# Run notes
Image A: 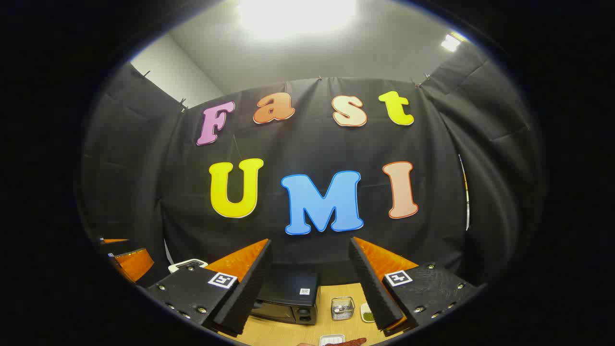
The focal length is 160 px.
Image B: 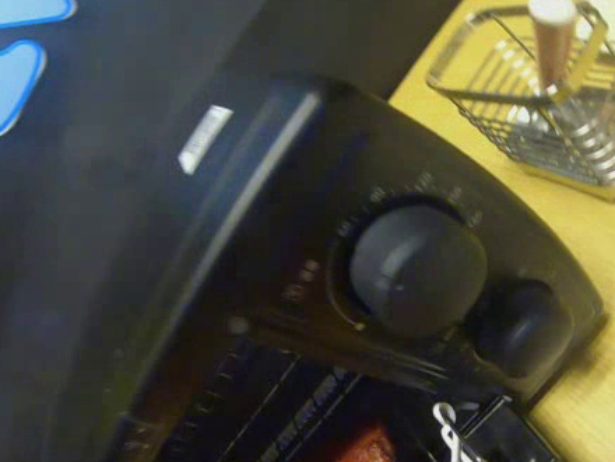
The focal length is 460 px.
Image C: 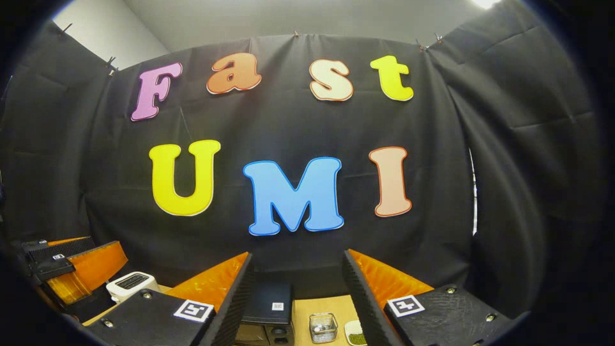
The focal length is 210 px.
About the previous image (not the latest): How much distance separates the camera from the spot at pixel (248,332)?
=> 11.4 cm
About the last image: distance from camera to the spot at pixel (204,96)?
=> 70.0 cm
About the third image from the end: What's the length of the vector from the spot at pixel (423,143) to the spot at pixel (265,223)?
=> 90.7 cm
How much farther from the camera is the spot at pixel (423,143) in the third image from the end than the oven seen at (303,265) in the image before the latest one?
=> 51.5 cm
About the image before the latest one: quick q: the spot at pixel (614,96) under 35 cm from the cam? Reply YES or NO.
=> YES
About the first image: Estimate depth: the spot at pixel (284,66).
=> 137.1 cm
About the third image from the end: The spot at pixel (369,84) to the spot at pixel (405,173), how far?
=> 63.7 cm
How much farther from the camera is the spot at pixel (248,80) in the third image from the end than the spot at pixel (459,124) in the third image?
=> 85.5 cm
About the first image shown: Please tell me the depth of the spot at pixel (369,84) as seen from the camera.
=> 74.2 cm
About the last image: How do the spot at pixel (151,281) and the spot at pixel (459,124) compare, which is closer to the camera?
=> the spot at pixel (151,281)
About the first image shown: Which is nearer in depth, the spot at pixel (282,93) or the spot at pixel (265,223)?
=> the spot at pixel (265,223)
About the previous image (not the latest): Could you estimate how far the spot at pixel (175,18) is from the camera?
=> 37.5 cm
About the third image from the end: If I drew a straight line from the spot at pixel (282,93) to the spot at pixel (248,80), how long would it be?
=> 133.4 cm
